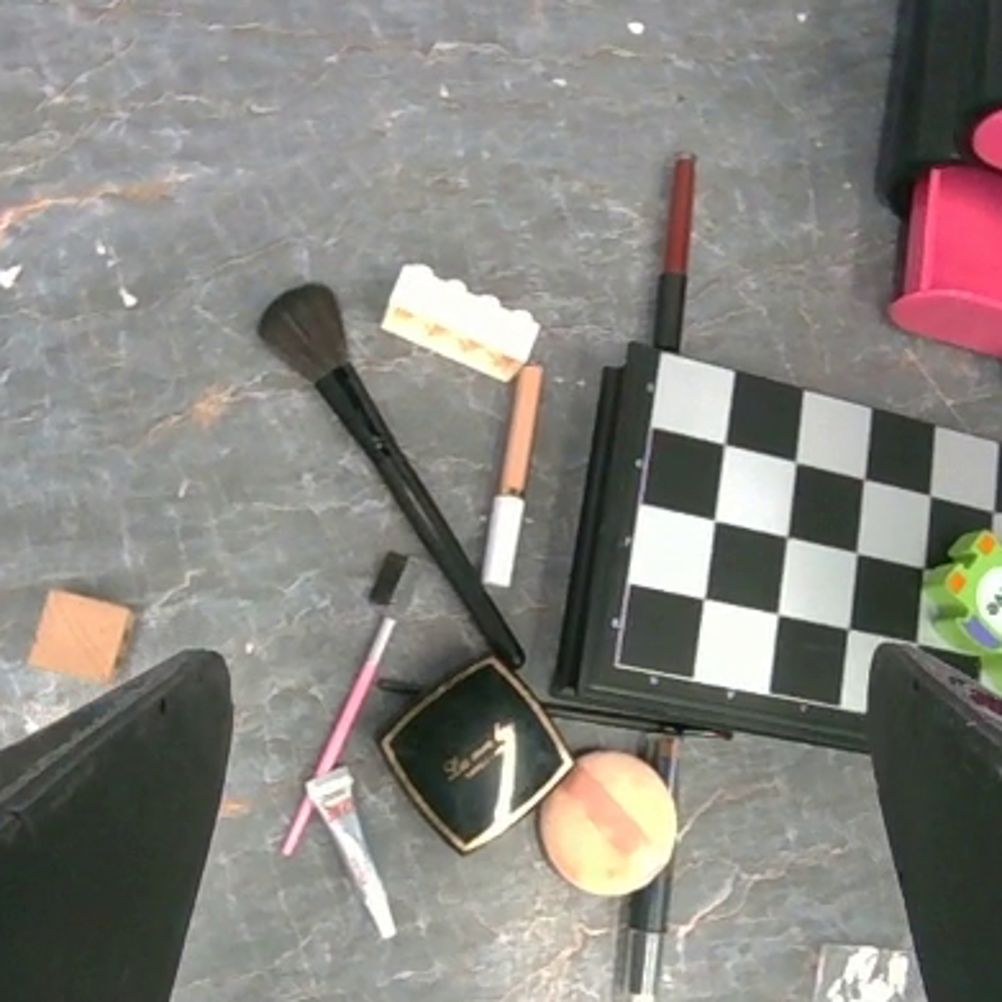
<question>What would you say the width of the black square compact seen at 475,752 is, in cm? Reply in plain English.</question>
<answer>That'd be about 6.5cm.</answer>
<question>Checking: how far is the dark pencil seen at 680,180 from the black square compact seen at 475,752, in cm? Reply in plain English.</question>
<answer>approx 29.4cm</answer>
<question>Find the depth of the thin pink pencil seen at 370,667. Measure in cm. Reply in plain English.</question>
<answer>Depth: 46.9cm.</answer>
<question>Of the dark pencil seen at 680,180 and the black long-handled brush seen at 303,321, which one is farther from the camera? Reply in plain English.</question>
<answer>The dark pencil is further.</answer>
